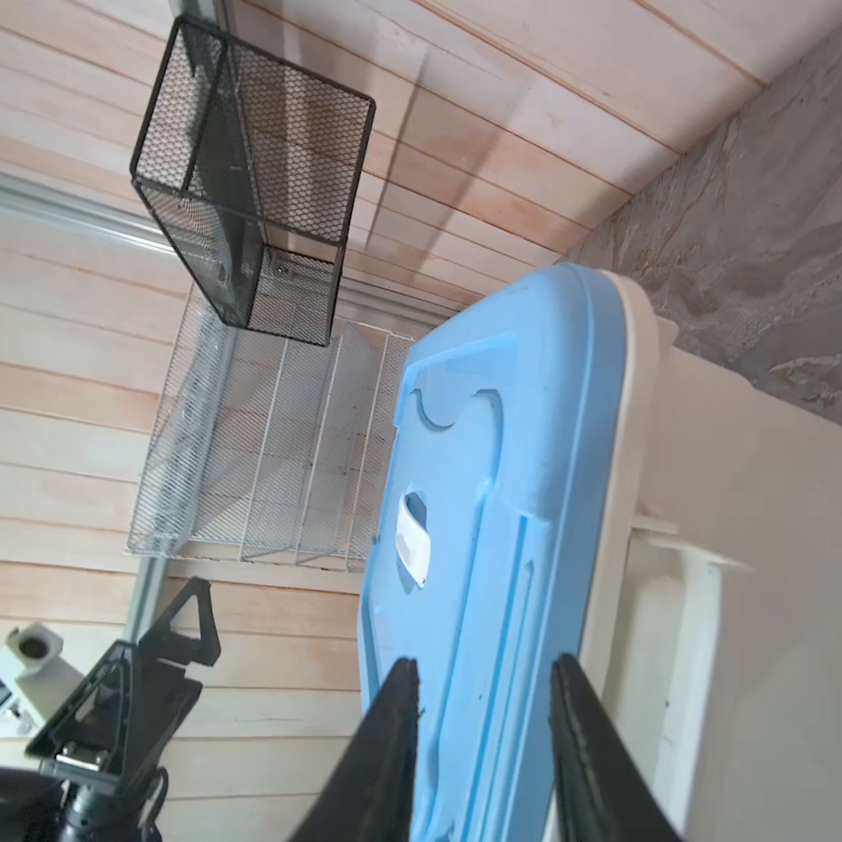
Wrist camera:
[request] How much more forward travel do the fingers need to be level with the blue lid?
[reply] 6.0 centimeters.
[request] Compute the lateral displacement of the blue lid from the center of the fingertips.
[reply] 0.8 centimeters to the right.
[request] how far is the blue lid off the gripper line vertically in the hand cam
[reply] 0.9 centimeters up.
